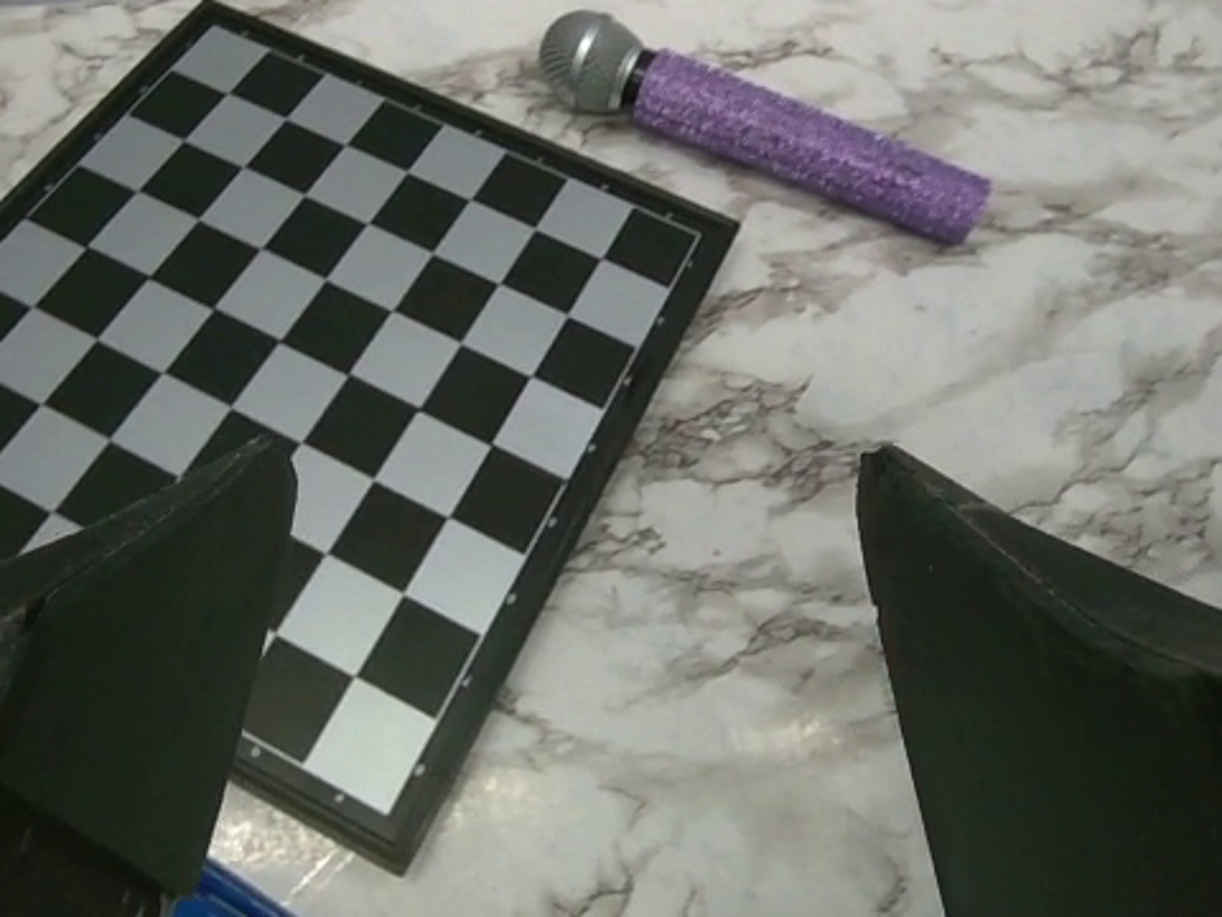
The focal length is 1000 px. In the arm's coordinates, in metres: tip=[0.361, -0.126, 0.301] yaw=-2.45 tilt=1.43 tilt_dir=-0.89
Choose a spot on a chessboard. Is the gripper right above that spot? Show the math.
Chessboard: at (278, 243)
Spot straight below the gripper: (541, 766)
Gap right in the picture ~ -0.132 m
Gap up in the picture ~ 0.223 m
Picture right, in the arm's axes = (cos(yaw), sin(yaw)) = (cos(-2.45), sin(-2.45)) = (-0.770, -0.638)
Picture up, in the arm's axes = (-sin(yaw), cos(yaw)) = (0.638, -0.770)
Move = gap right * picture right + gap up * picture up = -0.132 * (-0.770, -0.638) + 0.223 * (0.638, -0.770) = (0.244, -0.087) m
Goal = tip + move = (0.361, -0.126) + (0.244, -0.087) = (0.605, -0.213) m
Length of the move = sqrt(0.244**2 + (-0.087)**2) = 0.259 m
Lined up (within 0.02 m)? 0.259 >= 0.02, so no
